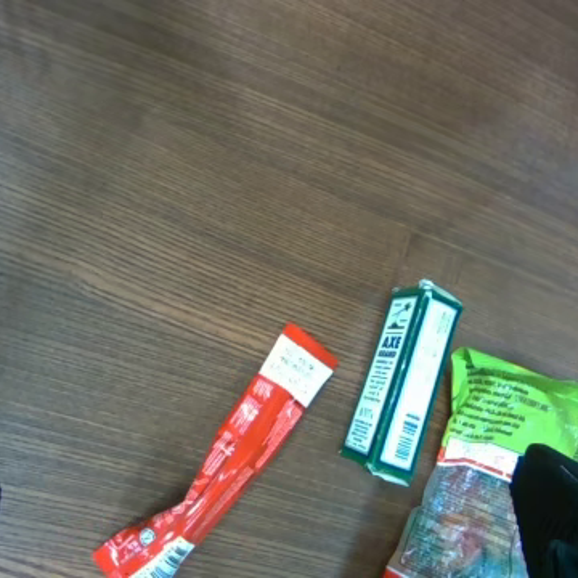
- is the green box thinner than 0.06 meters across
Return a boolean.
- True
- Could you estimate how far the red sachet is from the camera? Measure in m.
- 0.236 meters.
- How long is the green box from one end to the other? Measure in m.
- 0.097 meters.
